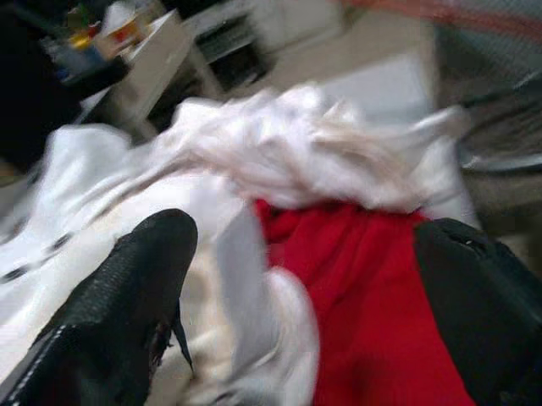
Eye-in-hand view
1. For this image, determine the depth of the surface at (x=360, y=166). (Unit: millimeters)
Around 241 mm.
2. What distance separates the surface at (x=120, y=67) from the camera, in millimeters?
901 mm or so.
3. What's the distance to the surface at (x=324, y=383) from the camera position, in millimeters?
Depth: 190 mm.
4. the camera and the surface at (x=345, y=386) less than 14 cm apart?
no
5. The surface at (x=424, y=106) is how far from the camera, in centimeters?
Its depth is about 34.6 cm.
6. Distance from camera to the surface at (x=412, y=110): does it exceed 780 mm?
no
